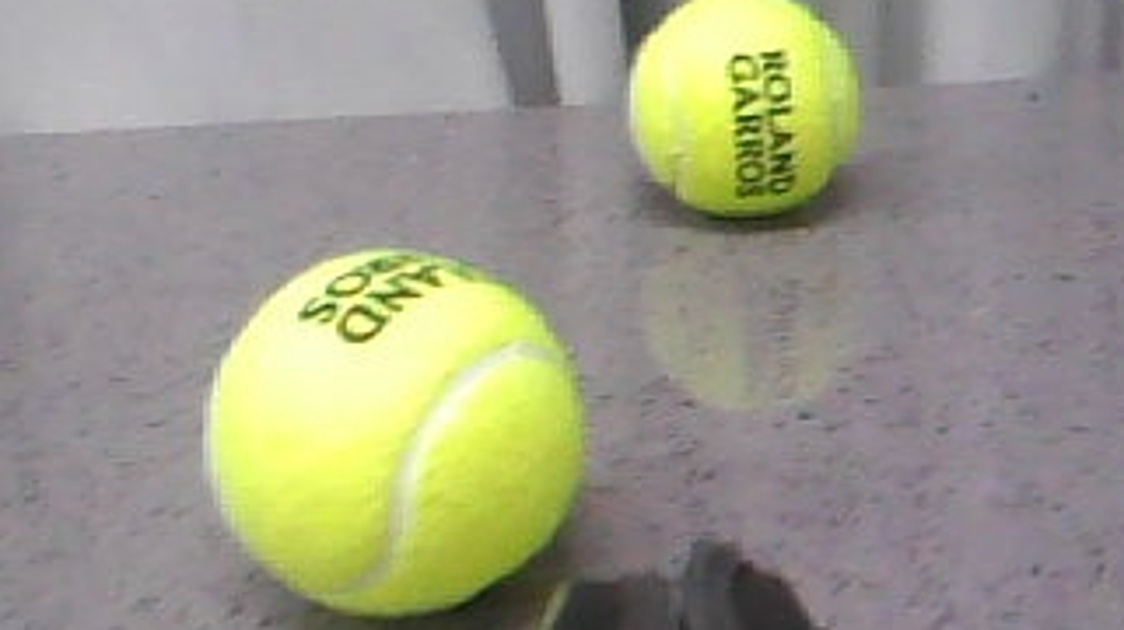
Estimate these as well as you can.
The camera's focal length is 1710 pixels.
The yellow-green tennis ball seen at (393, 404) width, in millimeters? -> 66
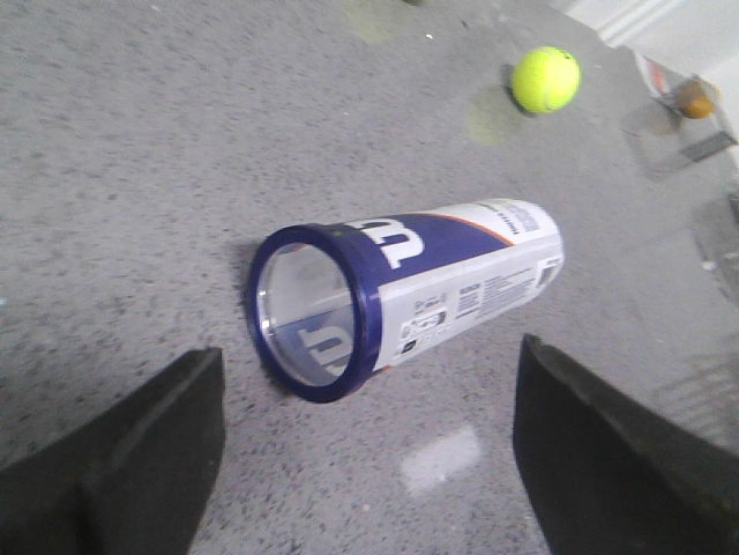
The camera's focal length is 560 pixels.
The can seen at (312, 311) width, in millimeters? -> 69
